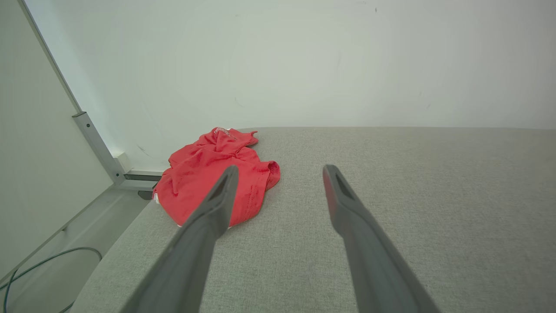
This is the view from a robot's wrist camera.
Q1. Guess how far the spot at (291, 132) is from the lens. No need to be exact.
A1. 50 centimetres

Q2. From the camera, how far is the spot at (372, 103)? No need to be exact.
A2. 63 centimetres

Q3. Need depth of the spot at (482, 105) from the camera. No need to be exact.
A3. 58 centimetres

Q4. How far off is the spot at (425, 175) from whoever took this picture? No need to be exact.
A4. 32 centimetres

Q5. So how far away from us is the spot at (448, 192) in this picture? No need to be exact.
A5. 29 centimetres

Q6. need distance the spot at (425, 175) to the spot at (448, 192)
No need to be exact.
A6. 4 centimetres

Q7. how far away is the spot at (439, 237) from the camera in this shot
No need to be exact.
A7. 24 centimetres

